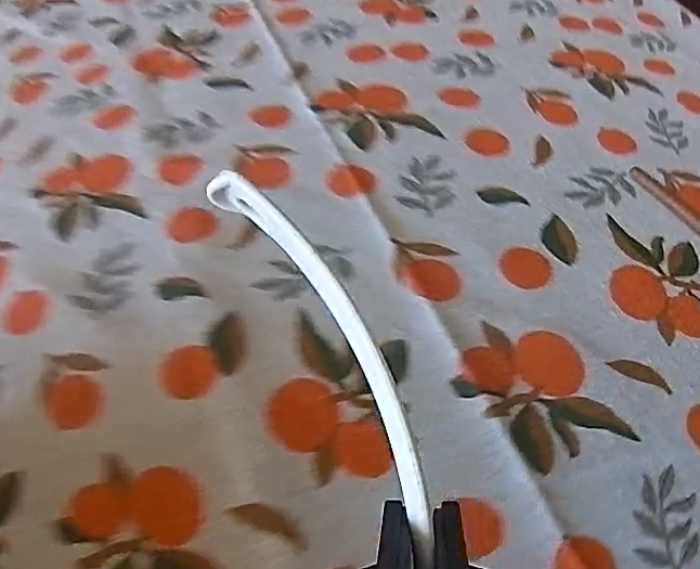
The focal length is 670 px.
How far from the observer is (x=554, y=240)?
0.263m

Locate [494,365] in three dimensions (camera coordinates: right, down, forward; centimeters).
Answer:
(5.0, 2.8, 22.4)

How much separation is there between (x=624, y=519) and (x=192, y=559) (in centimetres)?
13.4

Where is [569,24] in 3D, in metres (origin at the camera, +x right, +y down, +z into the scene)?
(0.134, -0.169, 0.385)

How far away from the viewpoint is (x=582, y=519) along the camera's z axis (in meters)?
0.187

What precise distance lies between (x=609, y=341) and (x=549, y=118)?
0.135 meters

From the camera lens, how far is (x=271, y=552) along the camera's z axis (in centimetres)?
18.3

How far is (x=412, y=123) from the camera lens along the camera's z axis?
31.1 cm

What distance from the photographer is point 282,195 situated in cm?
27.9

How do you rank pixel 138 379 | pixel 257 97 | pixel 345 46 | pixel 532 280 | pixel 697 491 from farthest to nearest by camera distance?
pixel 345 46 > pixel 257 97 > pixel 532 280 > pixel 138 379 > pixel 697 491

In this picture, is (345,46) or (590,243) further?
(345,46)

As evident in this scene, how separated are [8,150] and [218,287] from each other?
6.32 inches

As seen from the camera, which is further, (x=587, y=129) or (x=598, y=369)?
(x=587, y=129)

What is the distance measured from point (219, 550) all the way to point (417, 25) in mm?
310

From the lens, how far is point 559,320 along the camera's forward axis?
237mm

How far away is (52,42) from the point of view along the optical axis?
38.1 cm

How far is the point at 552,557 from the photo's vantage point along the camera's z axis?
18.0 cm

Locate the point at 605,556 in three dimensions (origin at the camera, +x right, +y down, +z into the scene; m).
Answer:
(0.077, 0.082, 0.179)

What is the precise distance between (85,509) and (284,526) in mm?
65

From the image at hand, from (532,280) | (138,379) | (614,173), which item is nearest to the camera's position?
(138,379)

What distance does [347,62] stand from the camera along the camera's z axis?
1.137 feet

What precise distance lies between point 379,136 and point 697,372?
0.173m

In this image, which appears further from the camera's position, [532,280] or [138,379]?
[532,280]
